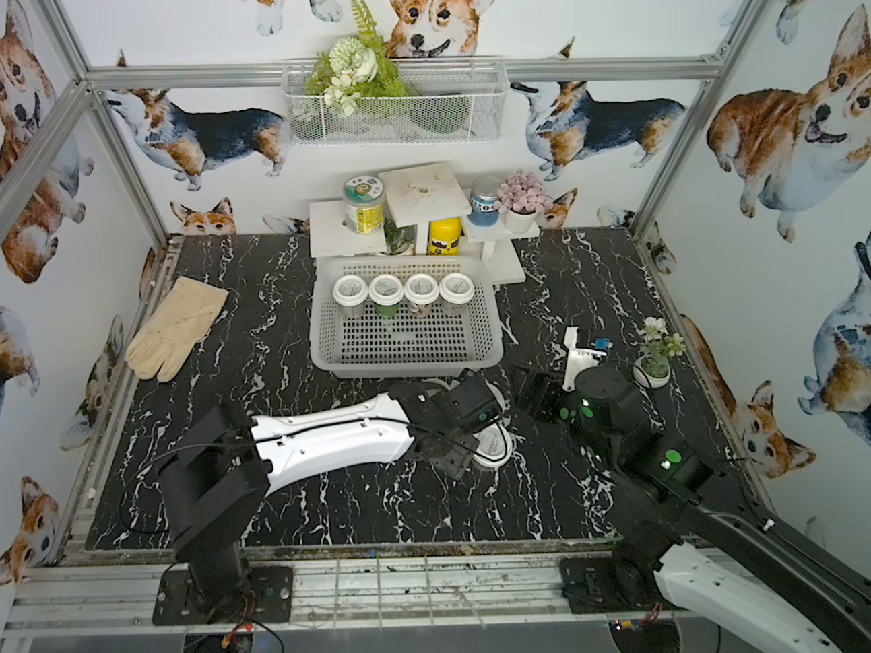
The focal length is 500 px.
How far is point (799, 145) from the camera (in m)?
0.81
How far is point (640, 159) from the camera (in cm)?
113.5
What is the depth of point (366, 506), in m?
0.83
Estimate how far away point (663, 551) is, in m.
0.65
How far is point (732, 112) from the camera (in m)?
0.96
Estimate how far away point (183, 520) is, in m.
0.45
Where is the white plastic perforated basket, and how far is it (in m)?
(372, 316), 1.066 m
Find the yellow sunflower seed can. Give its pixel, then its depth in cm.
(365, 194), 96.7 cm
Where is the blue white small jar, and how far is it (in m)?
(484, 213), 1.000 m
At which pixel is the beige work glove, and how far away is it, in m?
(173, 328), 1.062 m
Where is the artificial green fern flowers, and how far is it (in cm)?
(362, 66), 78.3 cm
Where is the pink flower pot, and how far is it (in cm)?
(521, 198), 94.2 cm
